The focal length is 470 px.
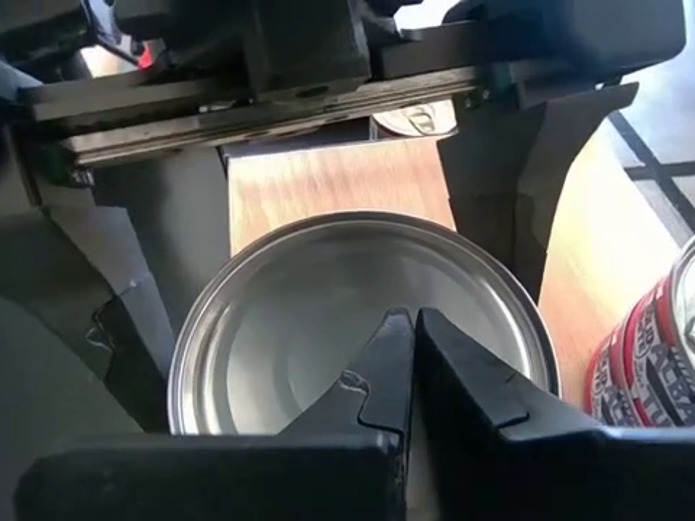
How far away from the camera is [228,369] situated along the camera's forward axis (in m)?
0.115

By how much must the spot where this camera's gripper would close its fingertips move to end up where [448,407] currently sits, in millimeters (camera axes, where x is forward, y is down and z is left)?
(-29, 6, 1)

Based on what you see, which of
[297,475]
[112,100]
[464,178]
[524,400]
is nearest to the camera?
[297,475]

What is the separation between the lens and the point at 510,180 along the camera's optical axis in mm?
101

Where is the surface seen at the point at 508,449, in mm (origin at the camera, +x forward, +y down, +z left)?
(55, 23, -20)

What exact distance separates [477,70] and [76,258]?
0.088 meters

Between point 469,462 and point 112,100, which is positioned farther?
point 112,100

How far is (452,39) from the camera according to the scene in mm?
97

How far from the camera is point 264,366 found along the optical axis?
116 mm

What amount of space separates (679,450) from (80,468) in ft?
0.141

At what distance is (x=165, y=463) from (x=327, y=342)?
0.282ft

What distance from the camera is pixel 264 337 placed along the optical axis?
0.389 feet

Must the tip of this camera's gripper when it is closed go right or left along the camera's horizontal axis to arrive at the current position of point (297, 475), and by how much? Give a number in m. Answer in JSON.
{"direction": "left", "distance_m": 0.022}

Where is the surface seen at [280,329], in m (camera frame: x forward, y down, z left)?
(0.119, 0.017, 0.017)

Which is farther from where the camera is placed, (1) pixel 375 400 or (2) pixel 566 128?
(2) pixel 566 128

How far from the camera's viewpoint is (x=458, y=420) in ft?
0.239

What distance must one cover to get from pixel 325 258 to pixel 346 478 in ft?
0.303

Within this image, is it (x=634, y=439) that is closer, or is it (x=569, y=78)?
(x=634, y=439)

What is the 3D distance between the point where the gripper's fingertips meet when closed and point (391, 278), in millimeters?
21

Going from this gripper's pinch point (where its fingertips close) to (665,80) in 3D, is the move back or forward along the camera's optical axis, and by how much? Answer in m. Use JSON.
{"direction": "forward", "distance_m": 1.602}

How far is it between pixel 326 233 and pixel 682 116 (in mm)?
1977

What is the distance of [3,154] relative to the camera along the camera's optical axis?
3.19 inches

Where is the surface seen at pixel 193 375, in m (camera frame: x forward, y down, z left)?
(0.112, 0.027, 0.036)

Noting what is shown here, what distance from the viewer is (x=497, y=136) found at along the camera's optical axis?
101 mm

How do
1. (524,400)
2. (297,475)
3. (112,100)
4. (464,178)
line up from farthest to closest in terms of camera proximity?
(464,178) > (112,100) > (524,400) > (297,475)

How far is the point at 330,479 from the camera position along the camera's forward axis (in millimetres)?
34
